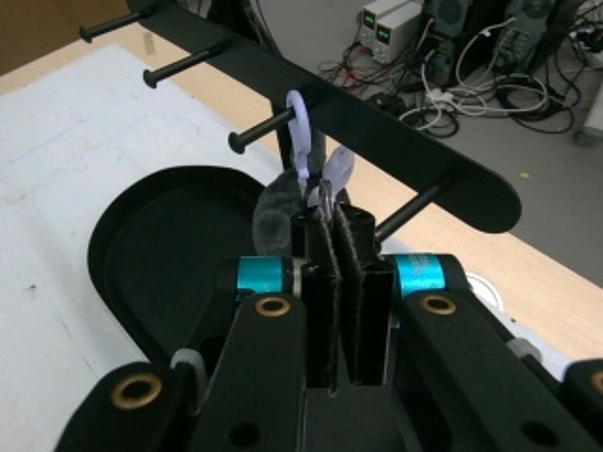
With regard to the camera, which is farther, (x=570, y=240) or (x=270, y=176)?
(x=570, y=240)

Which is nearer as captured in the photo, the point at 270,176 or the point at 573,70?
the point at 270,176

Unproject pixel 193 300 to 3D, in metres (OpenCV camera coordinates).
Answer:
(-0.086, 0.059, 0.323)

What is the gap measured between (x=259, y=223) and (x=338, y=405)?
6.43 inches

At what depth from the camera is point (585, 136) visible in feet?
4.317

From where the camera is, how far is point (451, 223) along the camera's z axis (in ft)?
1.261

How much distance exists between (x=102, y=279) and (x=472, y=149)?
49.97 inches

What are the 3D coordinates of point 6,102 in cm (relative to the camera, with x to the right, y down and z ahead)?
(-36.9, -15.5, 49.5)

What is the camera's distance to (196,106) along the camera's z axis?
18.56 inches

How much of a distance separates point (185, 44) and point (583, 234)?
124.0cm

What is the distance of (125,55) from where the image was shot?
545mm

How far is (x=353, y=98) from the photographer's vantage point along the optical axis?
15.6 centimetres

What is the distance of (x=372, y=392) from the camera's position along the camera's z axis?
0.278 meters

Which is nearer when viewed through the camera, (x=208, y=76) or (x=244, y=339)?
(x=244, y=339)

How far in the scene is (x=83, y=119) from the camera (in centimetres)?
46.7

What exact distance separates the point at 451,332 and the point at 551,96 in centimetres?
167.8

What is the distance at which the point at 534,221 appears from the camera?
117.0 cm

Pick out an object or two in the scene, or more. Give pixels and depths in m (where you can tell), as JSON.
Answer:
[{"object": "rack", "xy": [396, 132], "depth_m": 0.148}, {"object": "plush", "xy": [276, 215], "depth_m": 0.172}, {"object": "small pale ring clip", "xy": [340, 172]}]
